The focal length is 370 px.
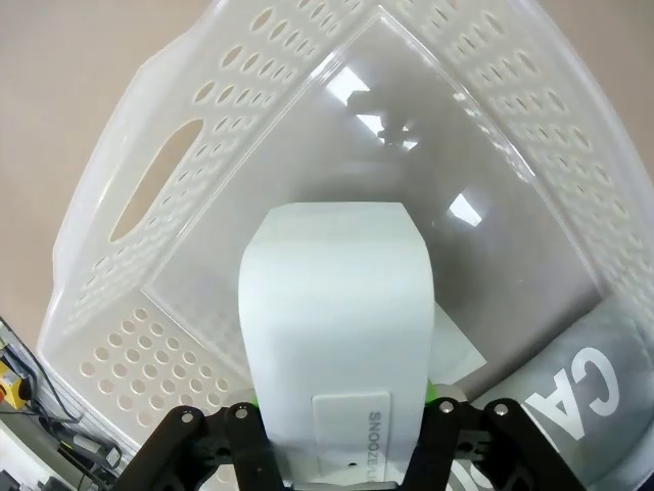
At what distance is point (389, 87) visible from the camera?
0.129m

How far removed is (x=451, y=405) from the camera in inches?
4.28

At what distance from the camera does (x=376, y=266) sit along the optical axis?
0.295 ft

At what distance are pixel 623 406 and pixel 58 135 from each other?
0.341m

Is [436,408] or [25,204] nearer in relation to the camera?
[436,408]

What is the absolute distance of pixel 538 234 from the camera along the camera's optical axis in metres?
0.133

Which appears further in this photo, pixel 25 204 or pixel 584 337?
pixel 25 204

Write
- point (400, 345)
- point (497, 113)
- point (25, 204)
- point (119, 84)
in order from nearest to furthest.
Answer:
1. point (400, 345)
2. point (497, 113)
3. point (119, 84)
4. point (25, 204)

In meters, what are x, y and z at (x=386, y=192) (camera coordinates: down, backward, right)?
(-0.025, -0.145, 0.026)

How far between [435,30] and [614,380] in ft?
0.566

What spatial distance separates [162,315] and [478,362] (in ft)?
0.561

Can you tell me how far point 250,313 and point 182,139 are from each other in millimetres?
107

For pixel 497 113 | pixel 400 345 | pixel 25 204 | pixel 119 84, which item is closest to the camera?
pixel 400 345

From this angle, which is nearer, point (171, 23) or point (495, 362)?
point (171, 23)

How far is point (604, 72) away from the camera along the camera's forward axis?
0.328 feet

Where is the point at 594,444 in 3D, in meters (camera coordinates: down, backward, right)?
(0.092, -0.130, 0.134)

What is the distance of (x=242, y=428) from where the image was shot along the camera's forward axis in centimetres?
10.4

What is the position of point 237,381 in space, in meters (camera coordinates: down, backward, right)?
(0.072, -0.205, -0.048)

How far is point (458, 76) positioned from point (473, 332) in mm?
110

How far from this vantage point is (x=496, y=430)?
0.314 feet

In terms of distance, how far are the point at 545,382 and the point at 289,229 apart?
141mm

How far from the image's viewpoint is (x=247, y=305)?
0.089 meters

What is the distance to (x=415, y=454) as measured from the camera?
0.091m
